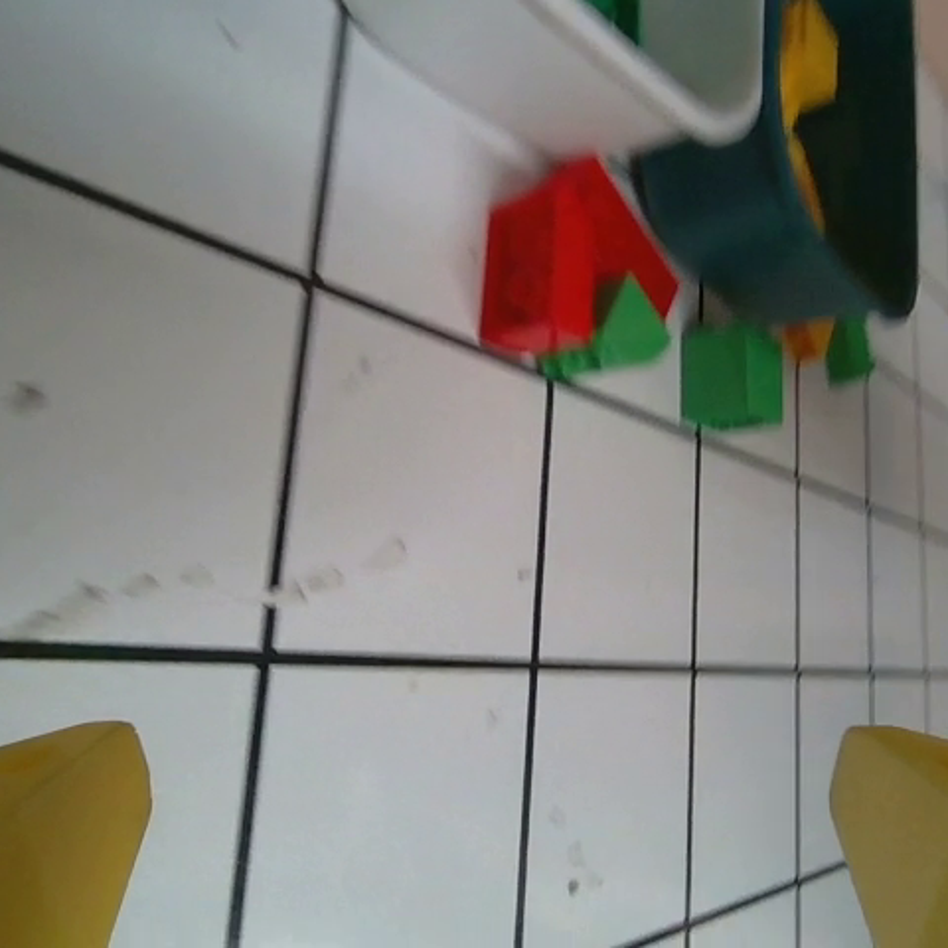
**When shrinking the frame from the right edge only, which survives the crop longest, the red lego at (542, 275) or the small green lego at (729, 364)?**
The red lego

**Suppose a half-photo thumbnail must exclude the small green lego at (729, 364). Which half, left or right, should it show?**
Left

